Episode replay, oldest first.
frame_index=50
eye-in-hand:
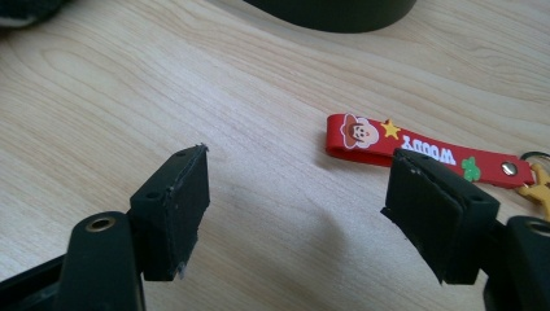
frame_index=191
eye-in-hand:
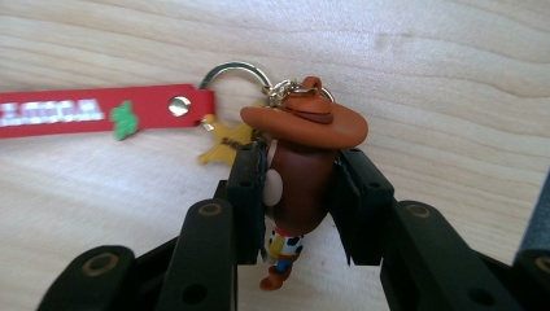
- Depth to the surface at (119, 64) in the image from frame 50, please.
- 139 millimeters.
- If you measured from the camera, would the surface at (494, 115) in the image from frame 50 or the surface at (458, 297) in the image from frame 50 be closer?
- The surface at (458, 297) in the image from frame 50.
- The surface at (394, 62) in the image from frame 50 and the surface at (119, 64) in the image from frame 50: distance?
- 152 millimeters.
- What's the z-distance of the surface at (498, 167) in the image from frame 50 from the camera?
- 138 millimeters.
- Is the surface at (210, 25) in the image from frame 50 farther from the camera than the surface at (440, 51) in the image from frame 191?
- Yes.
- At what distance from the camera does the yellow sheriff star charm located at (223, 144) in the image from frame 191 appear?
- 104 millimeters.
